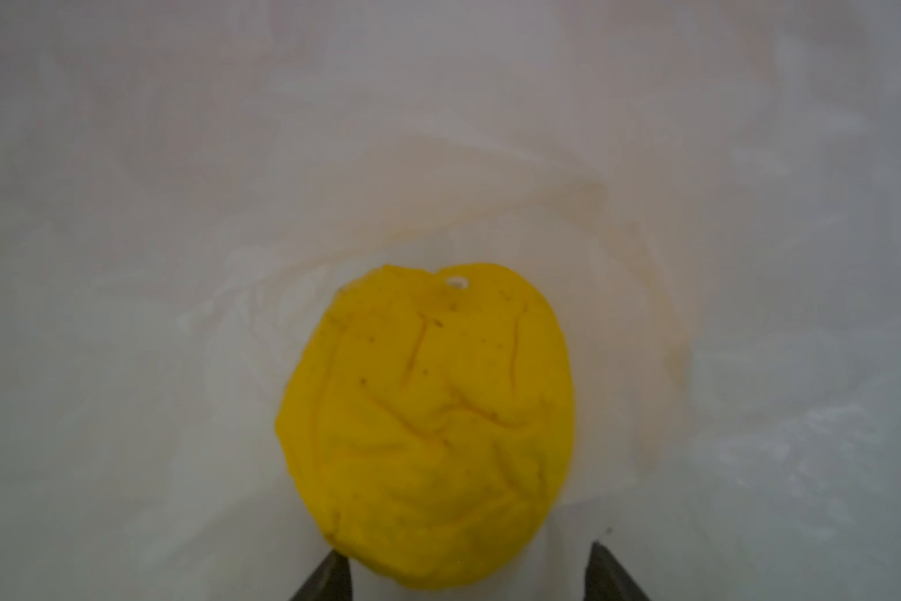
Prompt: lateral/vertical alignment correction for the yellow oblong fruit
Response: Left: 10 millimeters; up: 33 millimeters.

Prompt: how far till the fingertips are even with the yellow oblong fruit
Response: 11 millimeters.

